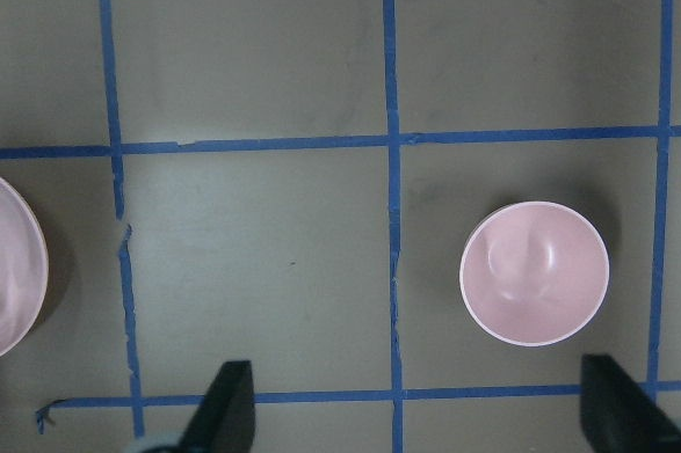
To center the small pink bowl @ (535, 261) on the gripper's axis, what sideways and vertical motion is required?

13.0 cm to the right / 5.2 cm down

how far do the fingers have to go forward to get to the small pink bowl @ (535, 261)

around 32.1 cm

